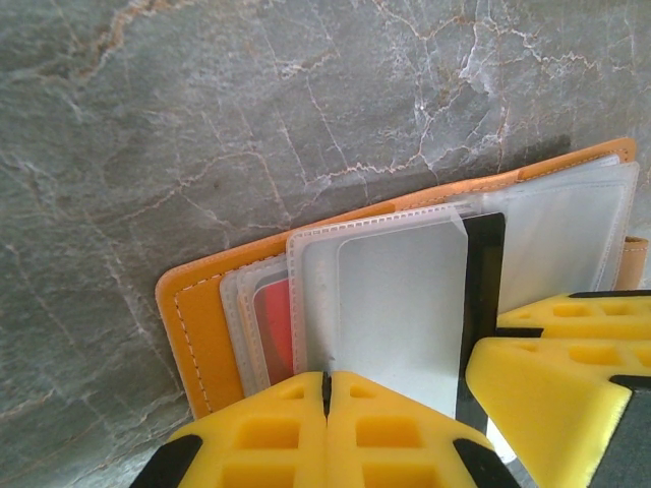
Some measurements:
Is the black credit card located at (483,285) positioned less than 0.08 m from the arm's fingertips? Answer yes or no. Yes.
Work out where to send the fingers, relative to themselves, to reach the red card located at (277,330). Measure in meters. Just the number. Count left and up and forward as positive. (+0.011, +0.017, +0.002)
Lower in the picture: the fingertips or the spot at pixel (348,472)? The spot at pixel (348,472).
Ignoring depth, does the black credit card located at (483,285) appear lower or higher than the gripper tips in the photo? Higher.
